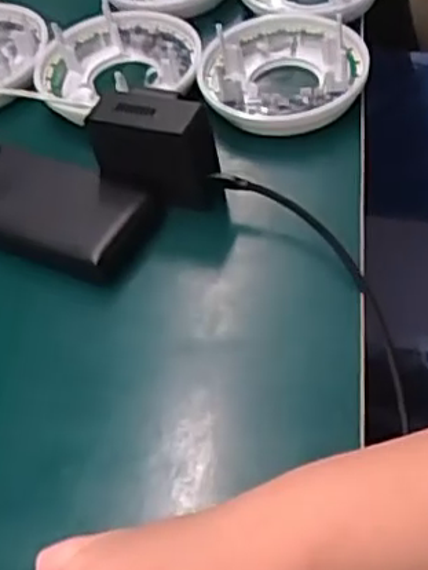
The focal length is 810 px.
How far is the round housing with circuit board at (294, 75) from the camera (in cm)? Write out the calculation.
Opposite edges: (196, 72), (369, 72)
Physical span ~ 13.8 cm
Apparent span = 369 - 196 = 173 px
Distance from the camera = focal length * physical span / apparent span = 810 * 13.8 / 173 = 64.6 cm
